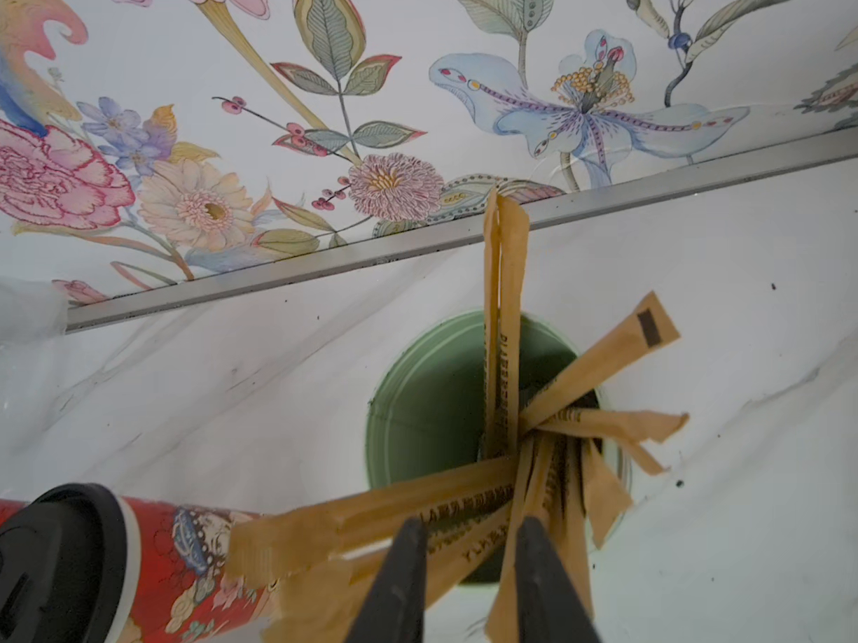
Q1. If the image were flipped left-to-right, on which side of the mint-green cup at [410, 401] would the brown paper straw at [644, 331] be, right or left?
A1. Left

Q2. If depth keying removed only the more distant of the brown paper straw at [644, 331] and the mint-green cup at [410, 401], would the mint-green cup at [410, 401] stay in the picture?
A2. No

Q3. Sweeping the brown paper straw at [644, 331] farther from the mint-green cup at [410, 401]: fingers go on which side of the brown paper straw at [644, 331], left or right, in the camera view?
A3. Left

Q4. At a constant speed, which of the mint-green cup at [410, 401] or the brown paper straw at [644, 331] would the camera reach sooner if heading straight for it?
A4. The brown paper straw

